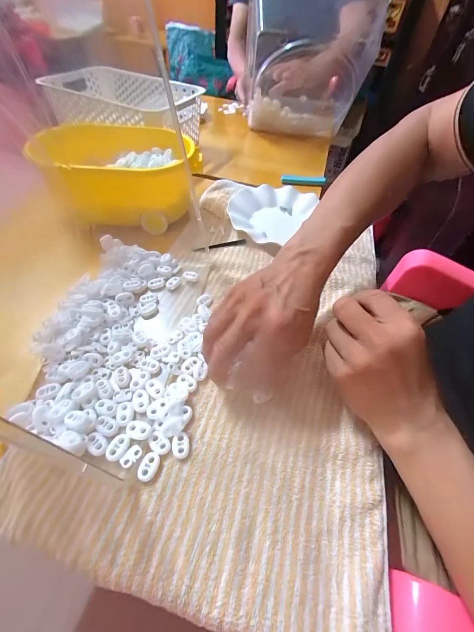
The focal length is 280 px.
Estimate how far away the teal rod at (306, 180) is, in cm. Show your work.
Edge pixels: (280, 180), (326, 182)
Physical size ~ 10.1 cm
Apparent size = sqrt((326 - 280)**2 + (182 - 180)**2) = 46 px
Distance from the camera = focal length * physical size / apparent size = 280 * 10.1 / 46 = 61.5 cm
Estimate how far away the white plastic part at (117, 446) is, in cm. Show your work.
Edge pixels: (128, 435), (107, 459)
Physical size ~ 2.8 cm
Apparent size = sqrt((128 - 107)**2 + (459 - 435)**2) = 32 px
Distance from the camera = focal length * physical size / apparent size = 280 * 2.8 / 32 = 24.5 cm
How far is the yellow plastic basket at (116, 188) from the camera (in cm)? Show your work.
Edge pixels: (24, 154), (179, 154)
Physical size ~ 24.9 cm
Apparent size = 179 - 24 = 155 px
Distance from the camera = focal length * physical size / apparent size = 280 * 24.9 / 155 = 45.0 cm
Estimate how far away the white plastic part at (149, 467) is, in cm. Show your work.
Edge pixels: (156, 453), (141, 482)
Physical size ~ 2.8 cm
Apparent size = sqrt((156 - 141)**2 + (482 - 453)**2) = 33 px
Distance from the camera = focal length * physical size / apparent size = 280 * 2.8 / 33 = 23.8 cm
